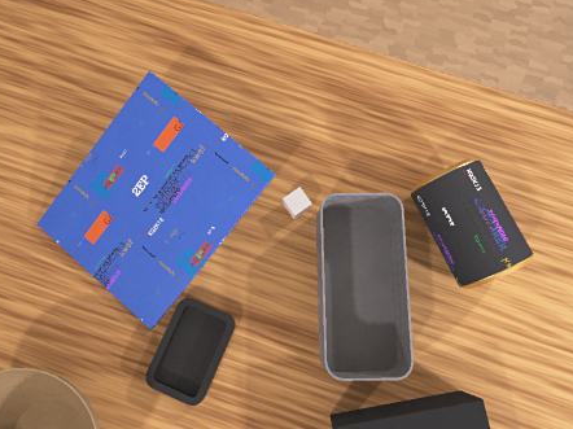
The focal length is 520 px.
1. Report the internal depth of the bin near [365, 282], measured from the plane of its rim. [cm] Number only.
5.6
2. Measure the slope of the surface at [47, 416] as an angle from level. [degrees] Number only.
0
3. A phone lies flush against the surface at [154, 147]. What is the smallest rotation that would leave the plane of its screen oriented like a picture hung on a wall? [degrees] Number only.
73
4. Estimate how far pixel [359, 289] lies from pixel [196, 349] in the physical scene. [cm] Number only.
17.4
